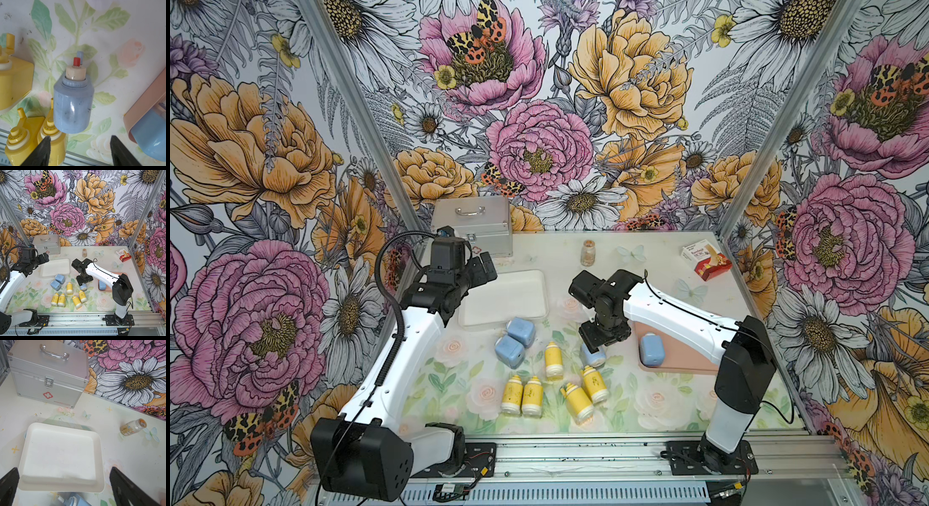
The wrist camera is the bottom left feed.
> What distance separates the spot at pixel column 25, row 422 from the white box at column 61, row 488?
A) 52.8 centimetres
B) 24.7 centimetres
B)
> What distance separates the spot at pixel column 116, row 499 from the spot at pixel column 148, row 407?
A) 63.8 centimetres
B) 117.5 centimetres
A)
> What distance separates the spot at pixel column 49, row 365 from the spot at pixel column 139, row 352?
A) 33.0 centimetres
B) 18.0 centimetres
A)
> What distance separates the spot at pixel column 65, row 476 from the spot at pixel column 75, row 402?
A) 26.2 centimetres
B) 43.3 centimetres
A)
